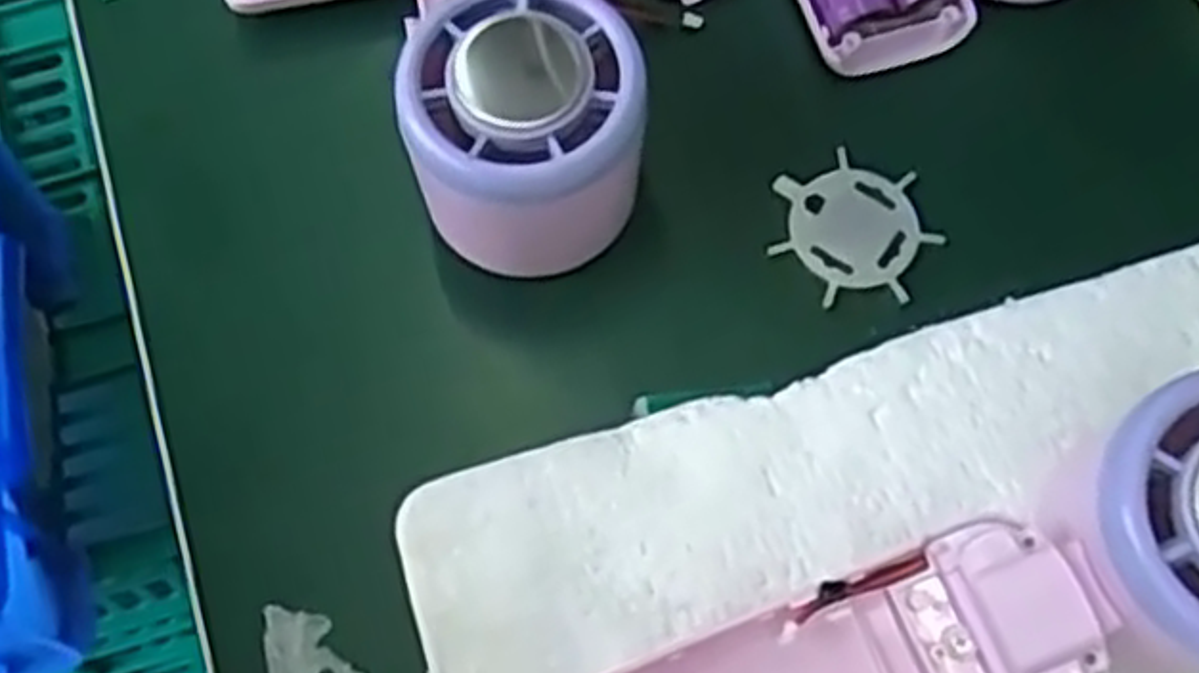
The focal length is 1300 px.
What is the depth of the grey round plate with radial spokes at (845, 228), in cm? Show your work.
Edge pixels: (772, 244), (944, 244)
Actual size ≈ 4.3 cm
Size in the image = 944 − 772 = 172 px
Distance = focal length × actual size ÷ size in the image = 1300 × 4.3 ÷ 172 = 32.5 cm
